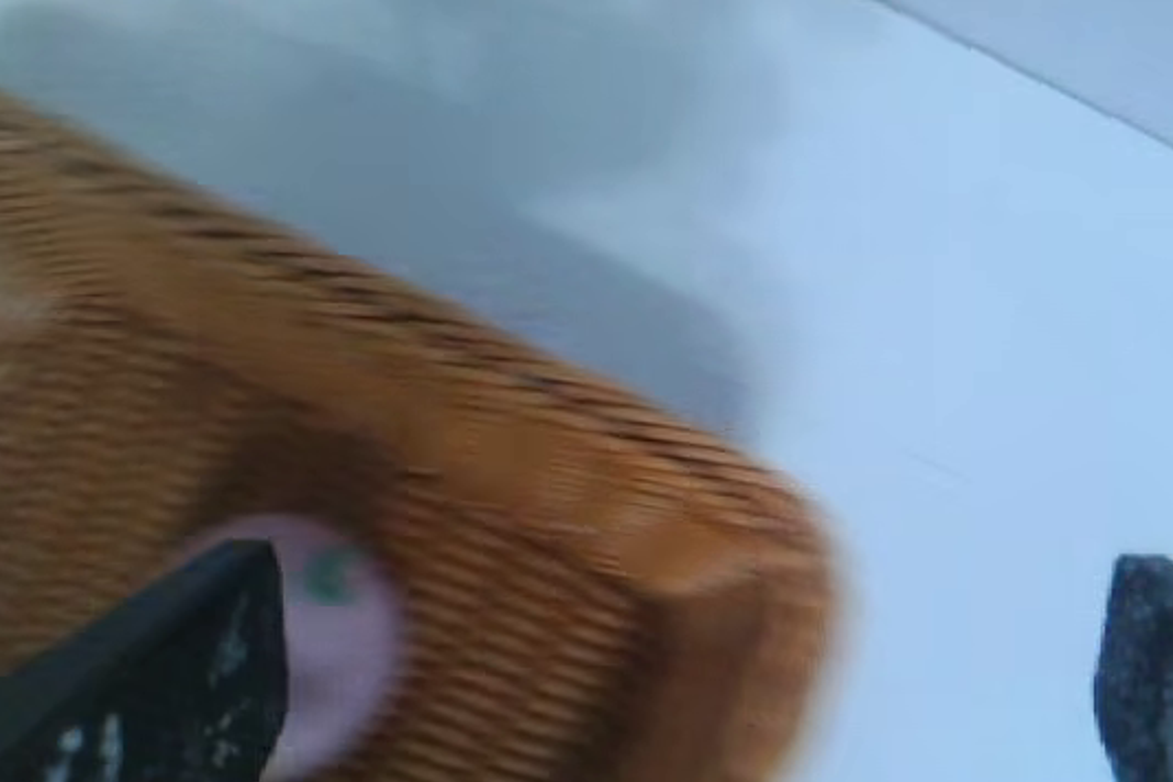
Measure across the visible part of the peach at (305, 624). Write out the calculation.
Actual size ≈ 6.8 cm
Edges: (266, 515), (351, 748)
Size in pixels = √((351 − 266)² + (748 − 515)²) = 248 px
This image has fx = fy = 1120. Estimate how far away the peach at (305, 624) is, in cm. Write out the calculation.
Depth = focal length × actual size ÷ size in pixels = 1120 × 6.8 ÷ 248 = 30.7 cm
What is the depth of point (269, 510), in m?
0.322
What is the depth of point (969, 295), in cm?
33.1
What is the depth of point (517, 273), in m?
0.334
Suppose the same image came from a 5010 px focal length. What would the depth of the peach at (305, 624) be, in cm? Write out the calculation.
Depth = focal length × actual size ÷ size in pixels = 5010 × 6.8 ÷ 248 = 137.4 cm
